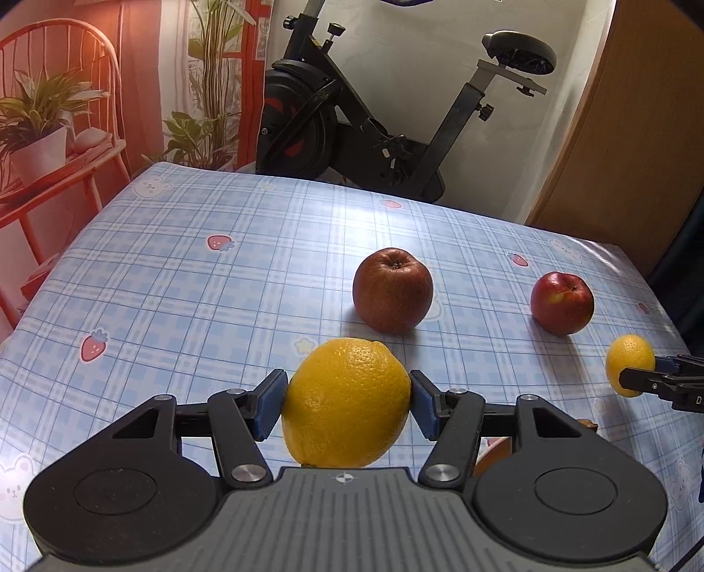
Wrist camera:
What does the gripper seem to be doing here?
Picking up a lemon
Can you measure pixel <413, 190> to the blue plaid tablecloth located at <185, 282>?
About 91.0 centimeters.
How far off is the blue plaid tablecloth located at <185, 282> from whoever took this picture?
About 27.9 centimeters.
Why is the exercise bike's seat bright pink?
The exercise bike's seat is actually black, not bright pink.
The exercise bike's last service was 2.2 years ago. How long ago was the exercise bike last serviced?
2.2 years ago
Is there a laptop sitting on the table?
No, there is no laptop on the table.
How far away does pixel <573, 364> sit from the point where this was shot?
About 27.8 centimeters.
